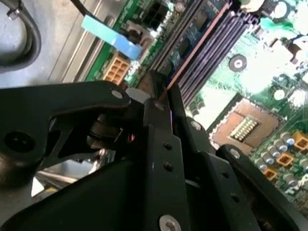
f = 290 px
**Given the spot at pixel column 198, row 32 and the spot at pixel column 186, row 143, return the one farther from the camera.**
the spot at pixel column 198, row 32

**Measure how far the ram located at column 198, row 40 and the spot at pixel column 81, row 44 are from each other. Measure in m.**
approximately 0.075 m

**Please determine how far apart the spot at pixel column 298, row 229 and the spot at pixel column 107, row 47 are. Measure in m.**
approximately 0.134 m

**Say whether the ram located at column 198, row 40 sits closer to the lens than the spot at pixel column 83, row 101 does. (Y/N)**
N

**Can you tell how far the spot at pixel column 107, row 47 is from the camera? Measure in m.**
approximately 0.172 m

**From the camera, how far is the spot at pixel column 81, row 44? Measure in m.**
approximately 0.181 m

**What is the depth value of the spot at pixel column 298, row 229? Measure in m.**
approximately 0.088 m

